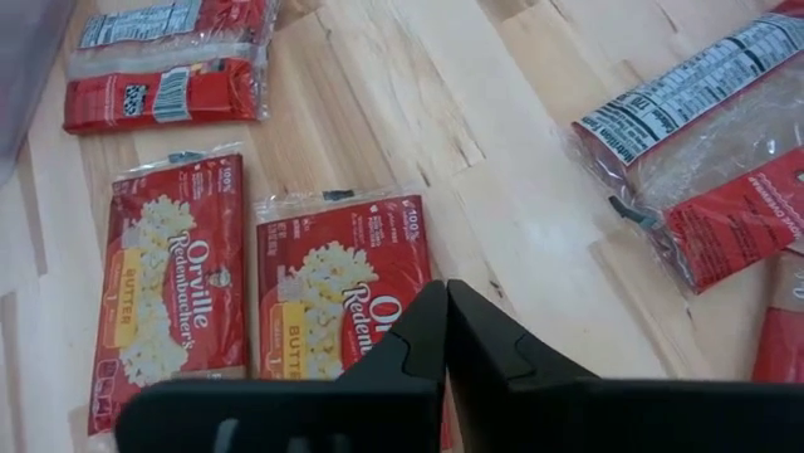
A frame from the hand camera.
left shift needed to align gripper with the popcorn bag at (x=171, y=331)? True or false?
True.

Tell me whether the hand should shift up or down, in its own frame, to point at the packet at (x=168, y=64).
Up.

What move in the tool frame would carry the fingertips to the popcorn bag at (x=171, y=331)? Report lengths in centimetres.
15.0 cm to the left; 8.6 cm down; 10.7 cm forward.

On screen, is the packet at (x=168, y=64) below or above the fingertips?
Above.

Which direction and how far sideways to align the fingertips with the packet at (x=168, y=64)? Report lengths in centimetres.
17.9 cm to the left.

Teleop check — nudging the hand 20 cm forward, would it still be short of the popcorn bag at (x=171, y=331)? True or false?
False.

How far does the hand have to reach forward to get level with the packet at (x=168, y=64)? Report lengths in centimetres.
~21.2 cm.

